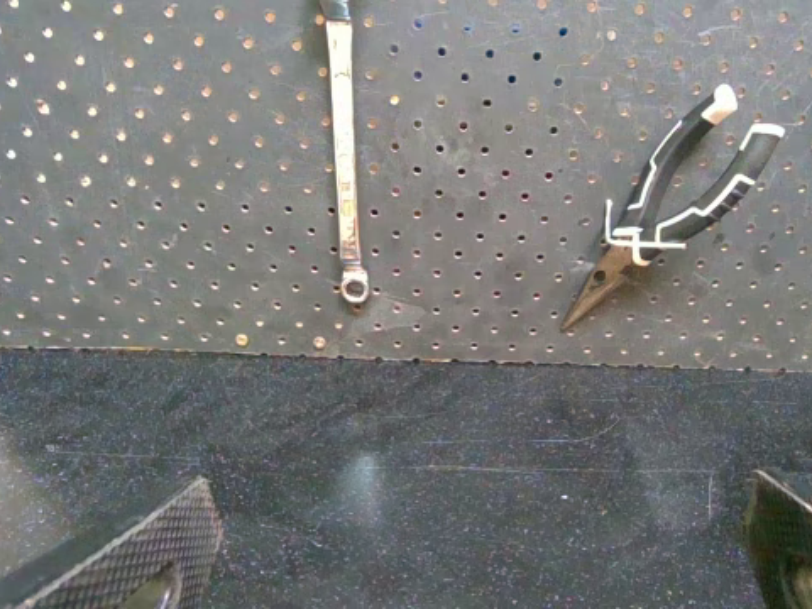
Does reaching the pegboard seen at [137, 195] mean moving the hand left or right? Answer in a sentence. It's left for the pegboard.
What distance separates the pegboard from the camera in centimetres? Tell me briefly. Looks like 32.7 cm.
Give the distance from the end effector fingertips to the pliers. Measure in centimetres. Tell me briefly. roughly 24.8 cm
